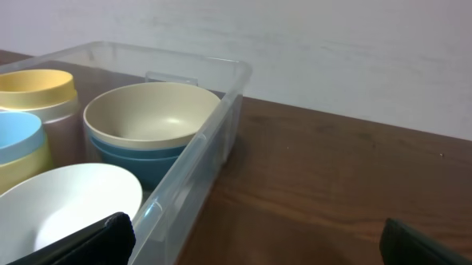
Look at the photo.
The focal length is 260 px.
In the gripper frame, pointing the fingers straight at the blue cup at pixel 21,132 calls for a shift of 0.230 meters to the left and 0.025 meters down.
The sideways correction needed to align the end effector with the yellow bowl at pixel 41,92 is 0.225 meters to the left.
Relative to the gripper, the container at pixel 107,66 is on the left.
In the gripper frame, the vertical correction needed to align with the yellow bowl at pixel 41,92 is 0.007 meters up.
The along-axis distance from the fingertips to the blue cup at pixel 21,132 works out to 0.162 meters.
